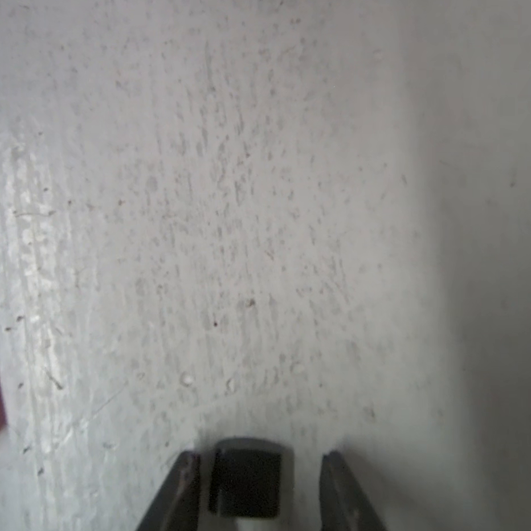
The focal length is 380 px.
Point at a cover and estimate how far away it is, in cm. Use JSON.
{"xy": [244, 481], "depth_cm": 9.3}
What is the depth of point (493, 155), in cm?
10.7
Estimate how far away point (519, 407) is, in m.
0.102
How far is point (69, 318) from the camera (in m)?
0.101
